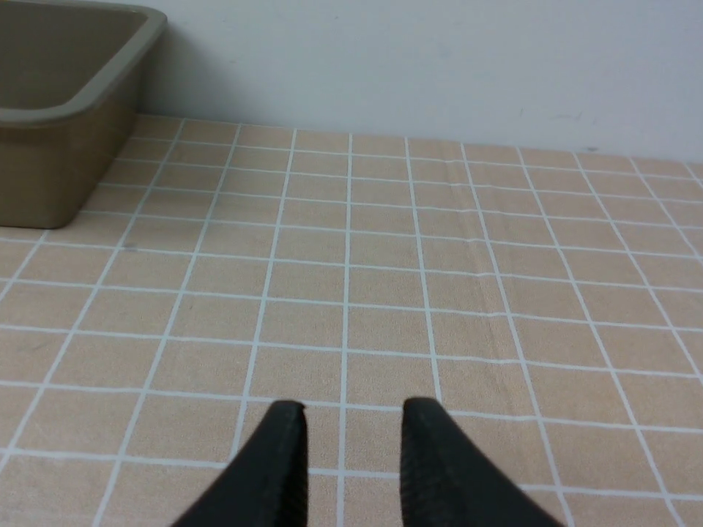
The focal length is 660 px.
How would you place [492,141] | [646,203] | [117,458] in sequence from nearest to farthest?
[117,458] < [646,203] < [492,141]

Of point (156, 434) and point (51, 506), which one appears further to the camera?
point (156, 434)

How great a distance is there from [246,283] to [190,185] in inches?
5.01

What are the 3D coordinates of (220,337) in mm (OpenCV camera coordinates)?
(-70, 39, 351)

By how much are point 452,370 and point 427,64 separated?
0.979 feet

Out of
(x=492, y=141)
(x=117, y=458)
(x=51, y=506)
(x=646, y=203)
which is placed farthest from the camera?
(x=492, y=141)

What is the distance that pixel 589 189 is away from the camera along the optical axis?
0.526 metres

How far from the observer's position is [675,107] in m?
0.560

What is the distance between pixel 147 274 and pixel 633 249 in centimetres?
32.1

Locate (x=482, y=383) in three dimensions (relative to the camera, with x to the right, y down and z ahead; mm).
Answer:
(67, 61, 339)

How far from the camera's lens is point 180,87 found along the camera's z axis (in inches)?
22.49

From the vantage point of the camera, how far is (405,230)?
1.488 ft

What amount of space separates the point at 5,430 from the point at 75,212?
0.587ft

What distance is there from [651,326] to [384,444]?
188mm

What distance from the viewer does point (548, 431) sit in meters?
0.316

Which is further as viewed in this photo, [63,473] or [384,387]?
[384,387]

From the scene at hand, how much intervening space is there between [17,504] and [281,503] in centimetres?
22.8

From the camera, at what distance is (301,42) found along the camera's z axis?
543 mm

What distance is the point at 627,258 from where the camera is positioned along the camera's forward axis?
44.8cm

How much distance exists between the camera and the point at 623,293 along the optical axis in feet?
1.363

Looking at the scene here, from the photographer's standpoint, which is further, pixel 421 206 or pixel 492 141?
pixel 492 141

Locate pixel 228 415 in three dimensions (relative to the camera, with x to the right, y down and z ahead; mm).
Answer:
(-57, 71, 307)

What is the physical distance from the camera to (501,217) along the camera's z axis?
0.479 m
